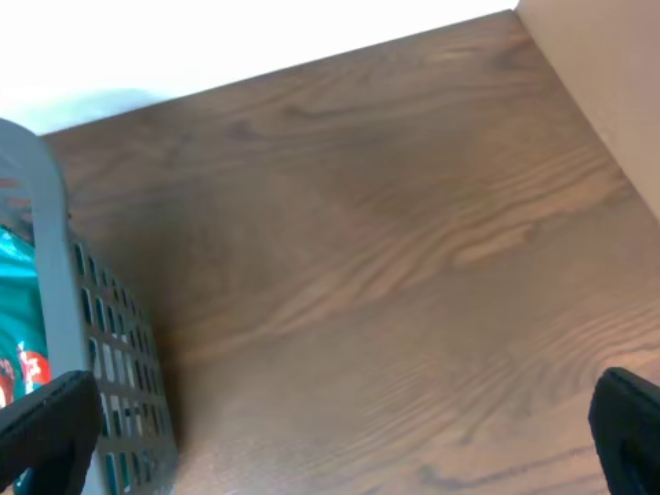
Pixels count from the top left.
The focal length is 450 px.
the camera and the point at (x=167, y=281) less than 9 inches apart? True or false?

False.

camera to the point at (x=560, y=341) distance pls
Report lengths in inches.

19.6 inches.

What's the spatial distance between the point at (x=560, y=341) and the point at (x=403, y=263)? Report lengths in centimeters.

20.0 centimeters.

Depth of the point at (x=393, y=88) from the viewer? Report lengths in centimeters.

62.5 centimeters.

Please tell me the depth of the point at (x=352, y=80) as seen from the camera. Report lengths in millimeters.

630 millimeters.

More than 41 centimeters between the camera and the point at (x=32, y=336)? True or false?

False.

